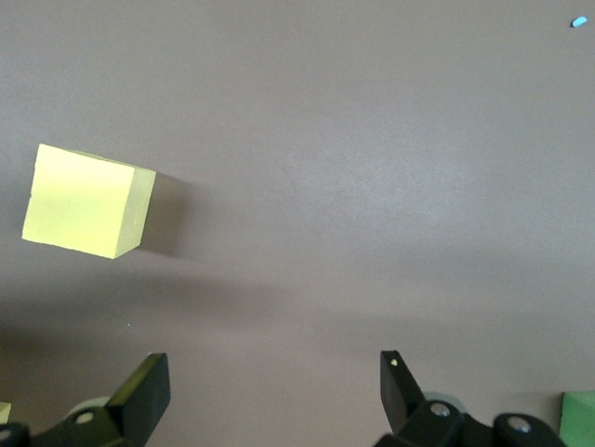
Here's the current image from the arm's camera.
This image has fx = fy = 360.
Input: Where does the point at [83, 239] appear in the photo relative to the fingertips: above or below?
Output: above
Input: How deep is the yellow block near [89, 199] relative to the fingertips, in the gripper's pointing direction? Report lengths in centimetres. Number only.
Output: 8
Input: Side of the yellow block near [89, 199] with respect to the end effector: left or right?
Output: left
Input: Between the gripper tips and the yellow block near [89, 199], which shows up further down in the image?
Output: the gripper tips
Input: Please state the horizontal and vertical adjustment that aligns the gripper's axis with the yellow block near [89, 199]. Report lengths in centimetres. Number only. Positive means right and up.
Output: -13, 7
